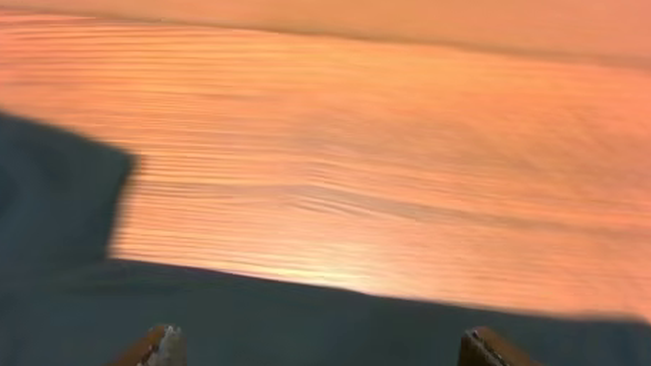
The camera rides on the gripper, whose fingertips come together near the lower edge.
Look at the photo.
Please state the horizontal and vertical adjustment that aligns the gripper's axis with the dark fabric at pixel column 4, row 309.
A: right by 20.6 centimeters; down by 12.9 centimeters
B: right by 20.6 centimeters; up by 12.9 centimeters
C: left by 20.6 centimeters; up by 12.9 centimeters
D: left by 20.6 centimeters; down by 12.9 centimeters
D
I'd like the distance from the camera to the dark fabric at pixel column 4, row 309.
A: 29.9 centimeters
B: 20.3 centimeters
A
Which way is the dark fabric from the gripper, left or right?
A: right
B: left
B
